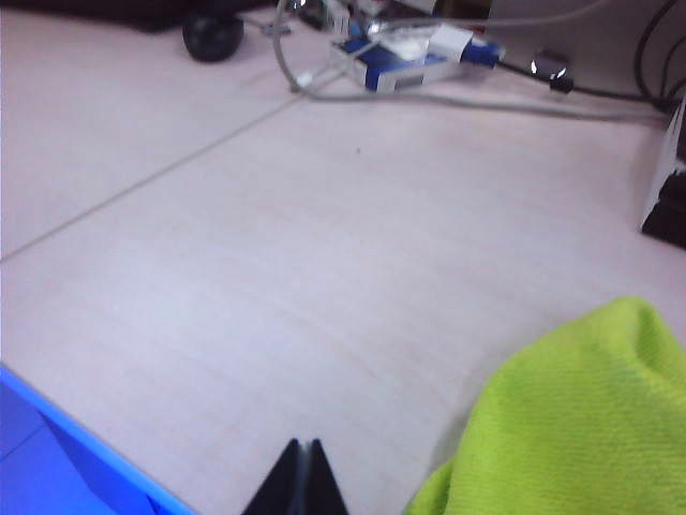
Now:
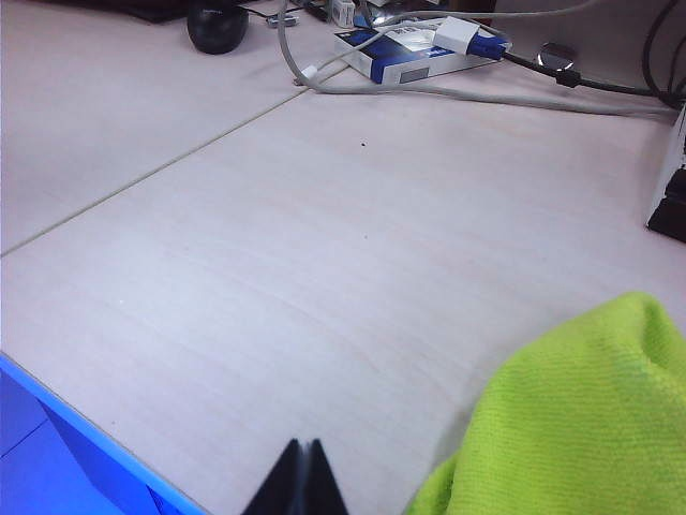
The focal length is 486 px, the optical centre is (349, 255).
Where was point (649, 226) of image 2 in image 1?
[643, 231]
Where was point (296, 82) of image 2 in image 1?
[291, 89]
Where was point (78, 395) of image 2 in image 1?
[74, 403]
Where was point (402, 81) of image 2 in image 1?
[397, 88]
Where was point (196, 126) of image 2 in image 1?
[192, 133]
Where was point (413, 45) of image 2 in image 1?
[407, 53]
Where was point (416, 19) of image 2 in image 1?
[410, 27]
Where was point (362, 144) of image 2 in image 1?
[358, 150]
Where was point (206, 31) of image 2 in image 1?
[202, 40]
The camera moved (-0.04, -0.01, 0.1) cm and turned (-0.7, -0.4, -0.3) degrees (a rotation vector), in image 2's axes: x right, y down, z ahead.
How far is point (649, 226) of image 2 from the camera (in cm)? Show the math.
Match in image 1: (643, 231)
Lens distortion: small
Corrected for the turn = (643, 231) rotated by (0.7, 0.4, 0.3) degrees = (648, 226)
Disparity in x = 648 − 649 = -1 px, too small to triangulate
Depth ≈ 35.6 cm
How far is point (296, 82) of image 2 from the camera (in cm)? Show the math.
Match in image 1: (291, 89)
Lens distortion: small
Corrected for the turn = (291, 89) rotated by (0.7, 0.4, 0.3) degrees = (295, 82)
Disparity in x = 295 − 296 = -1 px, too small to triangulate
Depth ≈ 48.9 cm
